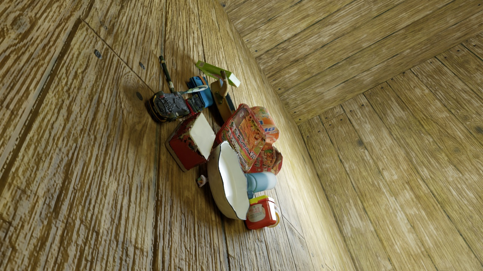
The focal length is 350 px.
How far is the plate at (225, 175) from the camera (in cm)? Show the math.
Opposite edges: (217, 145), (243, 220)
Actual size across the view ≈ 20.4 cm
Size in the image = √((243 − 217)² + (220 − 145)²) = 79 px
Depth = focal length × actual size ÷ size in the image = 350 × 20.4 ÷ 79 = 90.4 cm
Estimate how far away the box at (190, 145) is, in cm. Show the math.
Opposite edges: (170, 155), (213, 129)
Actual size across the view ≈ 11.7 cm
Size in the image = √((213 − 170)² + (155 − 129)²) = 50 px
Depth = focal length × actual size ÷ size in the image = 350 × 11.7 ÷ 50 = 81.9 cm
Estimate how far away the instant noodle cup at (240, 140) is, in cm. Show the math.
Opposite edges: (226, 120), (259, 154)
Actual size across the view ≈ 14.9 cm
Size in the image = √((259 − 226)² + (154 − 120)²) = 47 px
Depth = focal length × actual size ÷ size in the image = 350 × 14.9 ÷ 47 = 111.0 cm
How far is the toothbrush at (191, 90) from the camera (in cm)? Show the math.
Opposite edges: (179, 93), (208, 86)
Actual size across the view ≈ 8.8 cm
Size in the image = √((208 − 179)² + (93 − 86)²) = 30 px
Depth = focal length × actual size ÷ size in the image = 350 × 8.8 ÷ 30 = 102.7 cm
